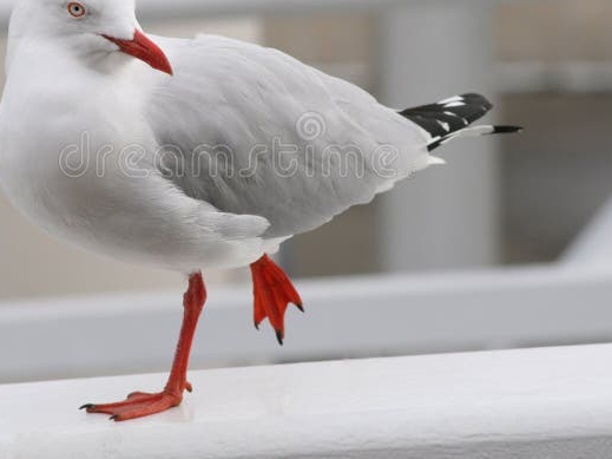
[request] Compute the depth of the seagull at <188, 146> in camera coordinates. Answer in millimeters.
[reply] Estimated at 1200 mm.
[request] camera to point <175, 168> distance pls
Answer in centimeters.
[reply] Looks like 120.0 cm.
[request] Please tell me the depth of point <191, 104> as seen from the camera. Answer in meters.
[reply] Depth: 1.191 m.
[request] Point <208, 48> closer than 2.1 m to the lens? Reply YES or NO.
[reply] YES
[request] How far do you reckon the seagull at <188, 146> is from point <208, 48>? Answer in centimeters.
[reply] 5.1 cm or so.
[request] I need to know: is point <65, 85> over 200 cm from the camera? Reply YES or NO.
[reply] NO
